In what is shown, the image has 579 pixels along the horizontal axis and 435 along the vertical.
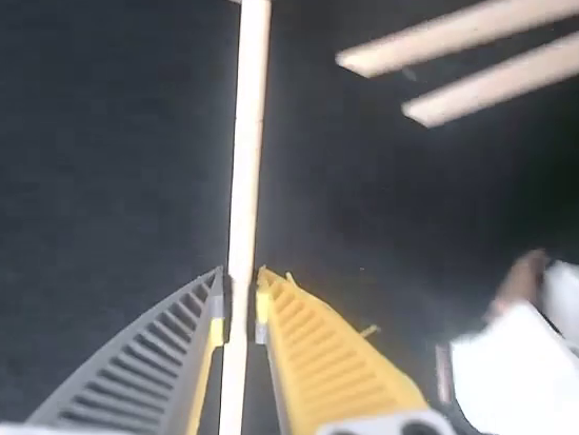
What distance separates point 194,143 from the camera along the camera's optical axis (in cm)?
19.3

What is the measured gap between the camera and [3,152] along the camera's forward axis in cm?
19.2

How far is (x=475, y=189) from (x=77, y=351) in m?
0.201

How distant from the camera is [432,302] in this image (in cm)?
23.0

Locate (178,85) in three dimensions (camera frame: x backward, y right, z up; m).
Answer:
(-0.184, -0.043, 0.051)

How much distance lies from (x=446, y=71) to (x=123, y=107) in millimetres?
126

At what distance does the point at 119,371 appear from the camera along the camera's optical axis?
9.0 centimetres

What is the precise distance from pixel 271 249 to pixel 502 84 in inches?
4.53

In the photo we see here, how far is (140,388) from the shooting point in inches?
3.44

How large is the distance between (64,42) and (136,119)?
37mm

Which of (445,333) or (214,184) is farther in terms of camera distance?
(445,333)

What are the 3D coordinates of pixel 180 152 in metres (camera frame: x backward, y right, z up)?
(-0.194, -0.044, 0.027)

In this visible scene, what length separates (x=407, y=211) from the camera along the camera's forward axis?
0.685 feet

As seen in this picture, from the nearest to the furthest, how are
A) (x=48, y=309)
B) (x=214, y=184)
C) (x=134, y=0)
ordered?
(x=134, y=0) → (x=214, y=184) → (x=48, y=309)

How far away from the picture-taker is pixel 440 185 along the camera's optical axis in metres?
0.204

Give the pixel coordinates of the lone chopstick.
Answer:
(245,153)

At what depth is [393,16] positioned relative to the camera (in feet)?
0.575
